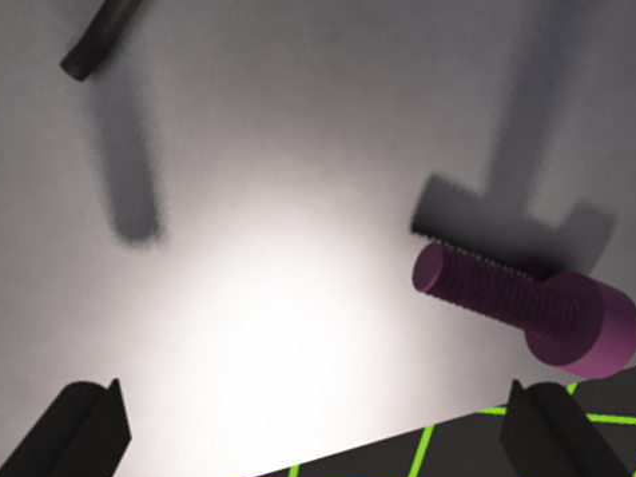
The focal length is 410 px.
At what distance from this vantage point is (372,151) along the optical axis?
0.396 feet

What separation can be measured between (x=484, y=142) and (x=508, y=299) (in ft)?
0.152

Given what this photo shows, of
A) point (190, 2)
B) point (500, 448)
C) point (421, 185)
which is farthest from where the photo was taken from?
point (500, 448)

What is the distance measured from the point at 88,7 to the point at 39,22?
0.52 inches

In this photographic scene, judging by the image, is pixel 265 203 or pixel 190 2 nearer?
pixel 190 2

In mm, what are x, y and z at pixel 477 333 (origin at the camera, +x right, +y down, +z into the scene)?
(58, 34, 149)

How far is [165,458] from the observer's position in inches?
6.61

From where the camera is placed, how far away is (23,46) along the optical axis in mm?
106

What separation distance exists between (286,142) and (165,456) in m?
0.135

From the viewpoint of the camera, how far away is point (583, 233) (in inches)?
5.28

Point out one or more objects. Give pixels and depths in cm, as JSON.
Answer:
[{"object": "bolt", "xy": [568, 322], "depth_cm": 12.2}]

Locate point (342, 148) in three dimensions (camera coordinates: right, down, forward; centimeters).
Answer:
(0.7, -2.6, 12.0)

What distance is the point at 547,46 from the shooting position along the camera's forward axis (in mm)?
111

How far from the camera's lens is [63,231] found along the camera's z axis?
0.127 metres

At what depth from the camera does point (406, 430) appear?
0.167 m

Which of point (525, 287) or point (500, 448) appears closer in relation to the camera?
point (525, 287)

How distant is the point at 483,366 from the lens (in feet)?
0.510

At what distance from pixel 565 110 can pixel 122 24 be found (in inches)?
4.78
